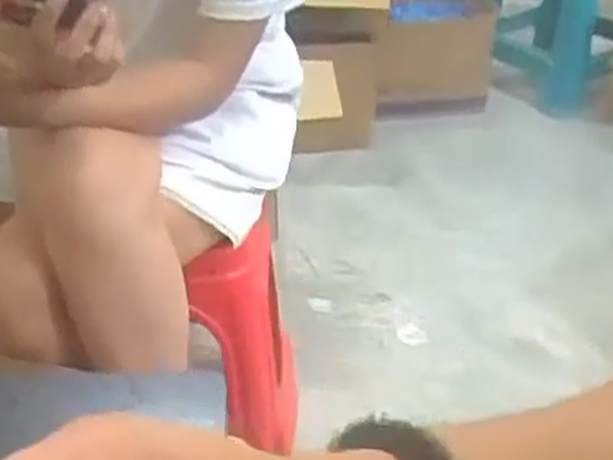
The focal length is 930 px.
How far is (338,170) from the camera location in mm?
1932

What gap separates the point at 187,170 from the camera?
1.005 metres

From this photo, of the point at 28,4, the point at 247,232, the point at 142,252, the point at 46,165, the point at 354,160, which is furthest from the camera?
the point at 354,160

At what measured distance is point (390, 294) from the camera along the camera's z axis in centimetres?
169.9

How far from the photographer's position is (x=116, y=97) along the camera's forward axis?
919mm

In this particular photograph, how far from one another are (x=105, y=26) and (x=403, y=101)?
1.542m

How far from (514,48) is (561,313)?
0.816 m

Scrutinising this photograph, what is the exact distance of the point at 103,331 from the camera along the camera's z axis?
0.985 metres

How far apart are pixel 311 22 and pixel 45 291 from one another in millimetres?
903

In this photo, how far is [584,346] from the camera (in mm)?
1709

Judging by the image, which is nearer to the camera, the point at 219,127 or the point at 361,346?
the point at 219,127

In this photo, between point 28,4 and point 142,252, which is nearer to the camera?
point 28,4

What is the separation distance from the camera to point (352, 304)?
1685 millimetres

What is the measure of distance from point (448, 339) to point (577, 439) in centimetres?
140.7

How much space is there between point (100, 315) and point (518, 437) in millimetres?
740

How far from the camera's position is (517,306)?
170.1 centimetres

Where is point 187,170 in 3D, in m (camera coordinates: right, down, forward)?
(-0.129, -0.065, 1.005)

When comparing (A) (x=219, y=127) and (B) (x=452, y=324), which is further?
(B) (x=452, y=324)

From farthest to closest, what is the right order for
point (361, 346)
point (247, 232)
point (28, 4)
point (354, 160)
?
point (354, 160) → point (361, 346) → point (247, 232) → point (28, 4)

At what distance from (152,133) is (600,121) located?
1.475m

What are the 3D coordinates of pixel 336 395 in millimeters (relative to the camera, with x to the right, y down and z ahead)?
(51, 283, 1585)

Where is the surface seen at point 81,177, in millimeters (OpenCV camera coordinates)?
(-216, -51, 884)

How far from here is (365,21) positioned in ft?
6.406
